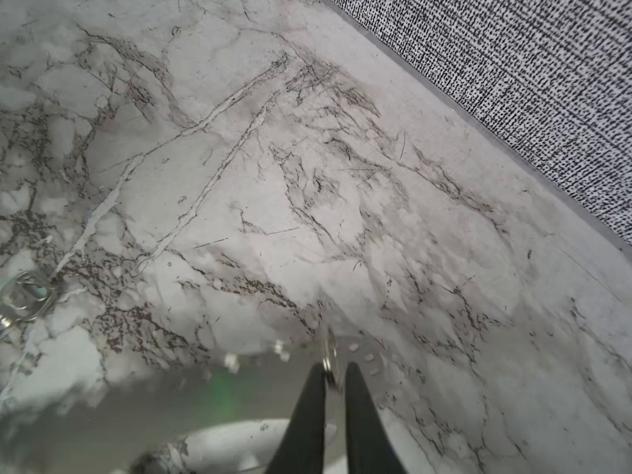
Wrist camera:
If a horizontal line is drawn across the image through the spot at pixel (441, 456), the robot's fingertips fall above it.
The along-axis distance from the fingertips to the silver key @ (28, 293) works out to 6.1 centimetres.
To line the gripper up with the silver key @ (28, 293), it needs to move 17.7 centimetres left.
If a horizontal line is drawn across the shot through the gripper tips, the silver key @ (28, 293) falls above it.
